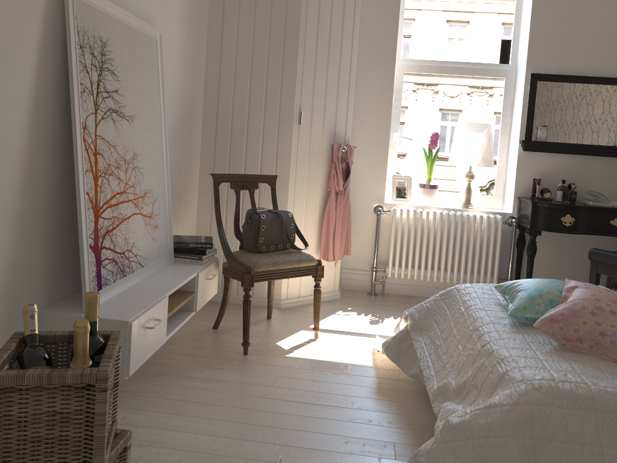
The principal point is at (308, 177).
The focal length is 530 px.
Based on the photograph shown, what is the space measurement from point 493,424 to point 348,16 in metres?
2.92

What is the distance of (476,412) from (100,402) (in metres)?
0.94

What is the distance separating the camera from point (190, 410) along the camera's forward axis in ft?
6.98

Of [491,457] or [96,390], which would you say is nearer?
[96,390]

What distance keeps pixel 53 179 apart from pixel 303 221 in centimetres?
194

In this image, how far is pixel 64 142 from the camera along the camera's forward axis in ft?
6.35

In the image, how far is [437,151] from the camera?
13.3ft

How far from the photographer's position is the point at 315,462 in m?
1.84

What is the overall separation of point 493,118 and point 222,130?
2.15 m

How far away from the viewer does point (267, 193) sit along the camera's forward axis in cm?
351

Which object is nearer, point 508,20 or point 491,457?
point 491,457

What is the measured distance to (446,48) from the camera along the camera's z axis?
424 cm

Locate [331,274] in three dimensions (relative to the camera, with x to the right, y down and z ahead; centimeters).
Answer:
(16, 69, 380)

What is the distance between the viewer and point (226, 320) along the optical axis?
322cm

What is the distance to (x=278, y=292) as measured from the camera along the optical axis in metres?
3.53

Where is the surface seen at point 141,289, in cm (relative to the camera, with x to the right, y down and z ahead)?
(-70, 46, 222)

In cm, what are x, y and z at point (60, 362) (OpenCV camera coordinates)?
(-68, 50, 145)

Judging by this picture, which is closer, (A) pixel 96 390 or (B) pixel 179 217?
(A) pixel 96 390

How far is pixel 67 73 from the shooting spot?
1.92m

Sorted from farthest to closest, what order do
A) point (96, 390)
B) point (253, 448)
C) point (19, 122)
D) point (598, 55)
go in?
point (598, 55) → point (253, 448) → point (19, 122) → point (96, 390)

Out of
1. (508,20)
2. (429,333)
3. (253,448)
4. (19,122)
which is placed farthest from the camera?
(508,20)

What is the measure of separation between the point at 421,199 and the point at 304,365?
188cm

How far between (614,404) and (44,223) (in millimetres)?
1817
